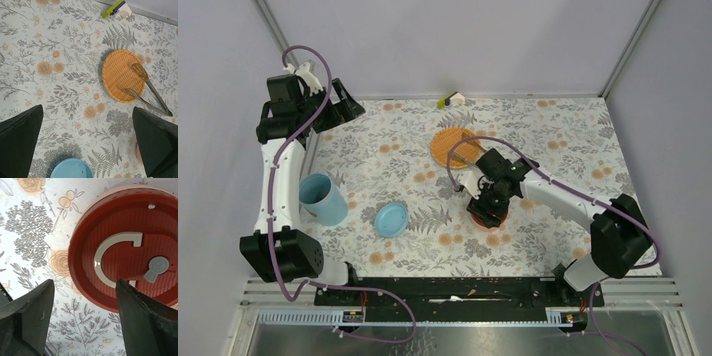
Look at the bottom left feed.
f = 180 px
Forward gap along the tool axis between gripper tips and the red-orange round insert at (141, 249)?

1.5 cm.

Figure out whether the red-orange round insert at (141, 249) lies left or right of the hand.

Right.

